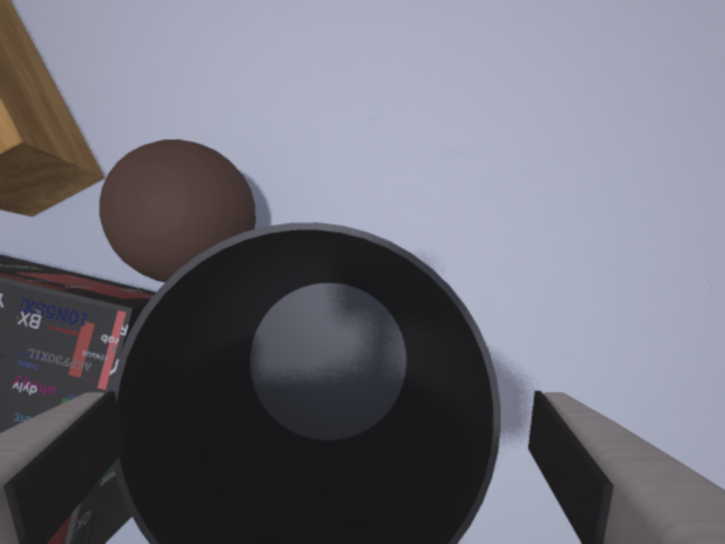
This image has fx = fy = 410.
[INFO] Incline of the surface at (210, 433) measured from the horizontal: 81°
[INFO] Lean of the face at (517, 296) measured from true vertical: 90°
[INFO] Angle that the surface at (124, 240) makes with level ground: 38°
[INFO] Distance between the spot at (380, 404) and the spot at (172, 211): 14.3 centimetres
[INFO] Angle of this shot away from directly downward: 2°
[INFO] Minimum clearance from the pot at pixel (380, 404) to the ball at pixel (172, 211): 1.2 centimetres
